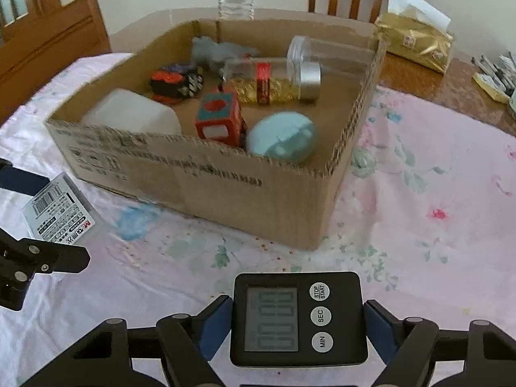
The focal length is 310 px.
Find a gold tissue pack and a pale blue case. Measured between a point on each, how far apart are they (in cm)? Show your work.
Gold tissue pack: at (417, 40), depth ≈ 37.6 cm
Pale blue case: at (282, 136), depth ≈ 22.0 cm
Offset across the image ≈ 29.9 cm
Depth offset = 37.6 − 22.0 = 15.6 cm
Distance = √(offset across the image² + depth offset²) = √(29.9² + 15.6²) = 33.7 cm
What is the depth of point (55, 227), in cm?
16.4
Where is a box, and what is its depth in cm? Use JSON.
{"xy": [226, 185], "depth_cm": 17.4}
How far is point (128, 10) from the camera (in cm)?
112.8
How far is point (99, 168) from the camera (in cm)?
20.8
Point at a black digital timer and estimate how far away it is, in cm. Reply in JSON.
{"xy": [298, 318], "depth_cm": 13.0}
